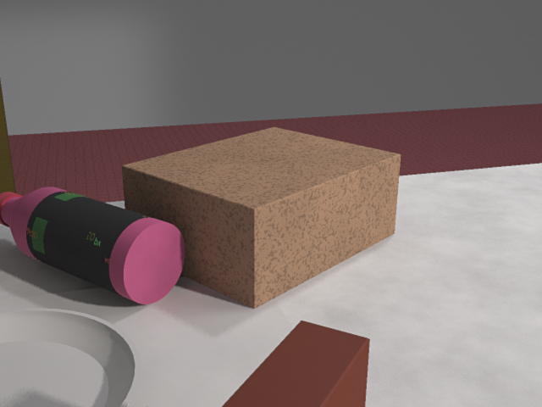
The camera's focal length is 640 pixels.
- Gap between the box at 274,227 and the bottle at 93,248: 0.009 m
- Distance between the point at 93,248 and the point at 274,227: 0.132 m
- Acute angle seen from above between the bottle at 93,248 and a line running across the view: 36°
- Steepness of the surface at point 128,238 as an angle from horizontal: 37°
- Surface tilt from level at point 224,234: 90°
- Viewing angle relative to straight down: 70°
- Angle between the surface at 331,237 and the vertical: 0°
